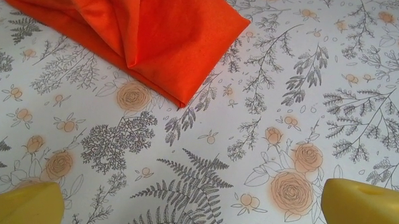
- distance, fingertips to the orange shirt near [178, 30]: 25 cm
